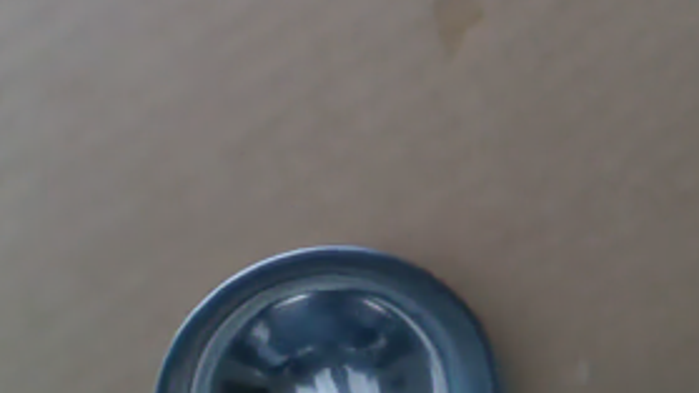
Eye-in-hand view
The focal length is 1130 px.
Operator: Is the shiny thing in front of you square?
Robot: No, it's round.
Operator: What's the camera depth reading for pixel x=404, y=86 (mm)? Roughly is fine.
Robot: 252 millimeters
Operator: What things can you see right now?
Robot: round shiny object, brownish surface, small stain
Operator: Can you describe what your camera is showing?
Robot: A shiny, round, metallic-looking object with a raised rim is partly in view at the bottom, against a plain brownish surface with a small stain near the top.
